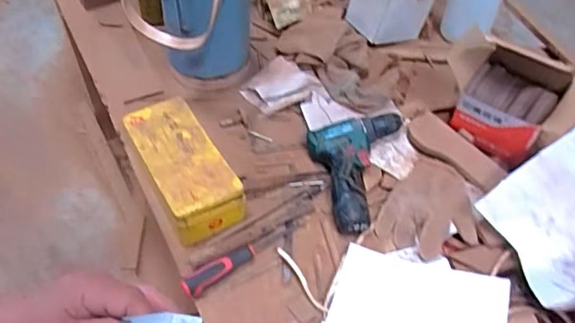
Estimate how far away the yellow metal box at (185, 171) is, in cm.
77.5
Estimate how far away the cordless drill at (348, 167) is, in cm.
76.6
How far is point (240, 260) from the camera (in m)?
0.694
